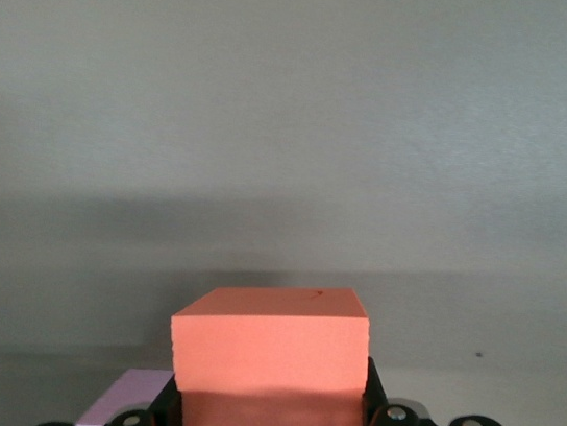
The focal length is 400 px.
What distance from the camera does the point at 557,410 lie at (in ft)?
0.79

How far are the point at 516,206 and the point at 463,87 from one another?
7.8 cm

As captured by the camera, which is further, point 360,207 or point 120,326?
point 120,326

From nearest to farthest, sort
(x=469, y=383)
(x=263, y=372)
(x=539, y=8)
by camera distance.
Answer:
(x=263, y=372) → (x=539, y=8) → (x=469, y=383)

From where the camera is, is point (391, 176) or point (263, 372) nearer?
point (263, 372)

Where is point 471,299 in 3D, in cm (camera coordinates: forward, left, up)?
(24.3, -11.7, -5.3)

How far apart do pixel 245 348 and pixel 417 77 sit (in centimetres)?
18.9

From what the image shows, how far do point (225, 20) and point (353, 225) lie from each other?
0.475 feet

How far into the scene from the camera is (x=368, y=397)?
4.77 inches

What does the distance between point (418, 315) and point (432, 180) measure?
0.09 metres

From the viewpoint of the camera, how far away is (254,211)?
0.831 feet

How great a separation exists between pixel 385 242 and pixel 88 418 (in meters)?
0.19

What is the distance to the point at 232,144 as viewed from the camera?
0.25 metres

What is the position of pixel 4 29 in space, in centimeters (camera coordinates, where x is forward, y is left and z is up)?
(26.1, 17.2, 11.3)

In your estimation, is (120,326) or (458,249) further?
(120,326)

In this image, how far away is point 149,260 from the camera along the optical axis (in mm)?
262

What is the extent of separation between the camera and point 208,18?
0.25m

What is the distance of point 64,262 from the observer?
0.27m

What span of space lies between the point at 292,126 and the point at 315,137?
0.050ft

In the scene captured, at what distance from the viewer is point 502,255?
0.24 metres

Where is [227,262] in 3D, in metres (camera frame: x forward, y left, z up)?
(0.257, 0.035, -0.032)

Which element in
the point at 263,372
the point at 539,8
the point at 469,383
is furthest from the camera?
the point at 469,383

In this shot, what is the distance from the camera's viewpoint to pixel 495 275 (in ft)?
0.79
